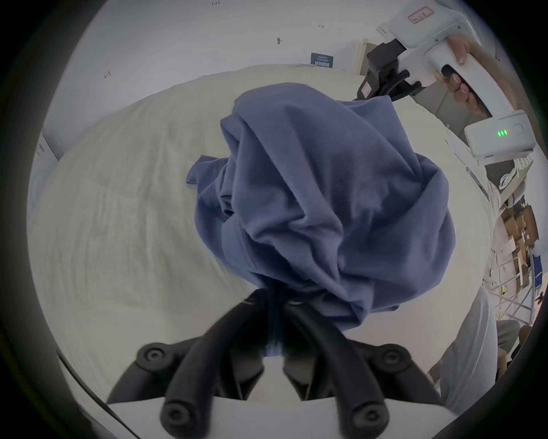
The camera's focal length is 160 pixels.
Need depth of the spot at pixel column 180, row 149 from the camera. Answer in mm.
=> Approx. 187 millimeters
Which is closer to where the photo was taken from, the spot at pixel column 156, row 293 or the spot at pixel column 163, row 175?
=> The spot at pixel column 156, row 293
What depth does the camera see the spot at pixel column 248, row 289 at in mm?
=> Approx. 112 millimeters
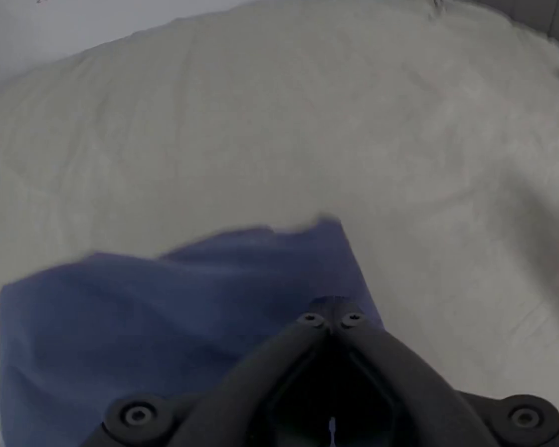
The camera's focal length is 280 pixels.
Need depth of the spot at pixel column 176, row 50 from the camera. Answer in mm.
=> Approx. 474 millimeters
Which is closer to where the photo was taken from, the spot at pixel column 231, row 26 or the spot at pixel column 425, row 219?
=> The spot at pixel column 425, row 219
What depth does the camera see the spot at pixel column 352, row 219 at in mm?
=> Approx. 202 millimeters
